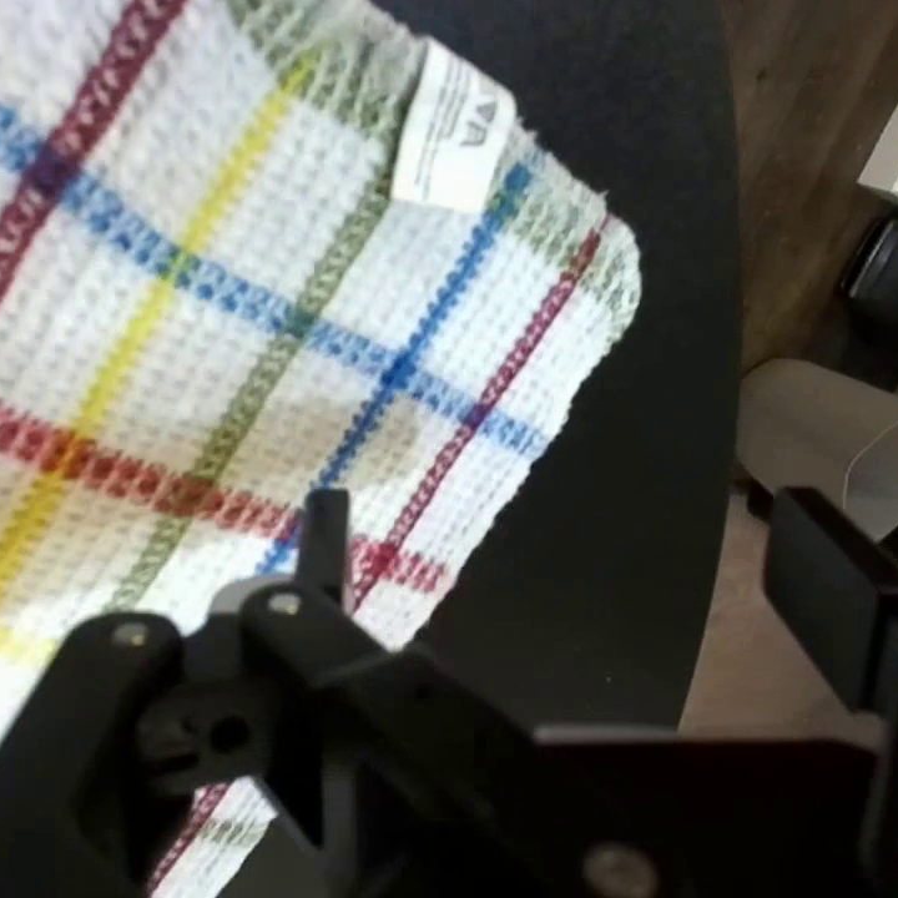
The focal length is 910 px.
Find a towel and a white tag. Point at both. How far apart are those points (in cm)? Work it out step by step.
Towel: pixel (36, 307), depth: about 15.7 cm
White tag: pixel (463, 107), depth: about 18.2 cm
Gap in the image plane: about 8.7 cm
Depth gap = 18.2 - 15.7 = 2.5 cm
Total distance = sqrt(gap in the image plane^2 + depth gap^2) = sqrt(8.7^2 + 2.5^2) = 9.1 cm
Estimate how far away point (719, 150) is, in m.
0.23
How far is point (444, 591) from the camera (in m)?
0.25
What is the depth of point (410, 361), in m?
0.21
